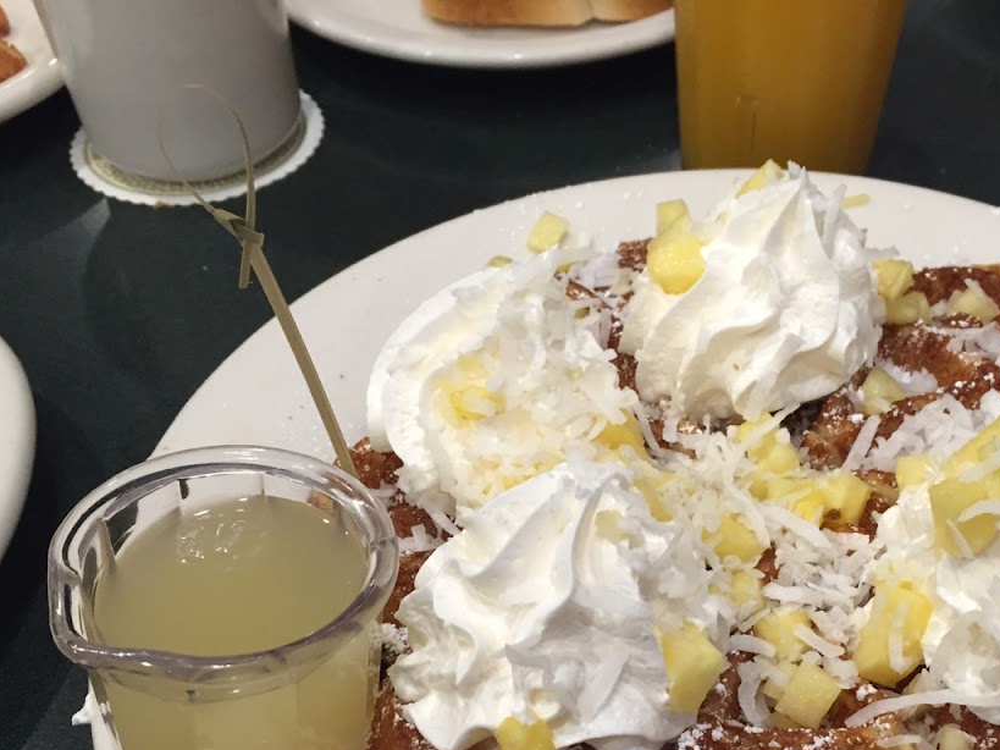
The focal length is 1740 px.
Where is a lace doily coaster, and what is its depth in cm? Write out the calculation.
Pixel: (208, 188)
Edge pixels: (84, 182), (316, 147)
Size in the image = sqrt((316 - 84)^2 + (182 - 147)^2) = 235 px
Physical size ≈ 7.8 cm
Distance from the camera = focal length * physical size / size in the image = 1740 * 7.8 / 235 = 57.8 cm
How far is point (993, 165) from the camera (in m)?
0.58
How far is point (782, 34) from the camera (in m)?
0.50
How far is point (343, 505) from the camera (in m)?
0.36
